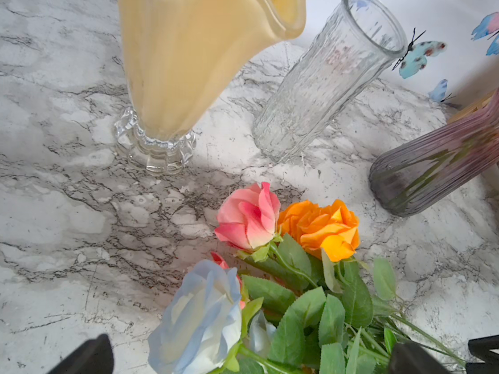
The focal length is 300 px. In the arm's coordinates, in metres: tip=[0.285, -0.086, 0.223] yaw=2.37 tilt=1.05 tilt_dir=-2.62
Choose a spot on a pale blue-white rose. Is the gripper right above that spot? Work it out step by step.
Pale blue-white rose: at (198, 319)
Spot straight below the gripper: (171, 360)
Error right in the picture ≈ 0.012 m
Error up in the picture ≈ 0.021 m
Picture right, in the arm's axes = (cos(yaw), sin(yaw)) = (cos(2.37), sin(2.37)) = (-0.717, 0.697)
Picture up, in the arm's axes = (-sin(yaw), cos(yaw)) = (-0.697, -0.717)
Move = error right × picture right + error up × picture up = 0.012 × (-0.717, 0.697) + 0.021 × (-0.697, -0.717) = (-0.023, -0.007) m
Goal = tip + move = (0.285, -0.086) + (-0.023, -0.007) = (0.262, -0.093) m
Length of the move = √((-0.023)² + (-0.007)²) = 0.024 m
Lined up (within 0.02 m)? 0.024 ≥ 0.02, so no
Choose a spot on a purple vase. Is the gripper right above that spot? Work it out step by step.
Purple vase: at (466, 145)
Spot straight below the gripper: (171, 360)
Error right in the picture ≈ 0.319 m
Error up in the picture ≈ 0.217 m
Picture right, in the arm's axes = (cos(yaw), sin(yaw)) = (cos(2.37), sin(2.37)) = (-0.717, 0.697)
Picture up, in the arm's axes = (-sin(yaw), cos(yaw)) = (-0.697, -0.717)
Move = error right × picture right + error up × picture up = 0.319 × (-0.717, 0.697) + 0.217 × (-0.697, -0.717) = (-0.380, 0.067) m
Goal = tip + move = (0.285, -0.086) + (-0.380, 0.067) = (-0.095, -0.019) m
Length of the move = √((-0.380)² + 0.067²) = 0.386 m
Lined up (within 0.02 m)? 0.386 ≥ 0.02, so no
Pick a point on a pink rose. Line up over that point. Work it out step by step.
Pink rose: at (250, 216)
Spot straight below the gripper: (171, 360)
Error right in the picture ≈ 0.057 m
Error up in the picture ≈ 0.102 m
Picture right, in the arm's axes = (cos(yaw), sin(yaw)) = (cos(2.37), sin(2.37)) = (-0.717, 0.697)
Picture up, in the arm's axes = (-sin(yaw), cos(yaw)) = (-0.697, -0.717)
Move = error right × picture right + error up × picture up = 0.057 × (-0.717, 0.697) + 0.102 × (-0.697, -0.717) = (-0.112, -0.033) m
Goal = tip + move = (0.285, -0.086) + (-0.112, -0.033) = (0.173, -0.119) m
Length of the move = √((-0.112)² + (-0.033)²) = 0.117 m
Lined up to begin with (within 0.02 m)? 0.117 ≥ 0.02, so no
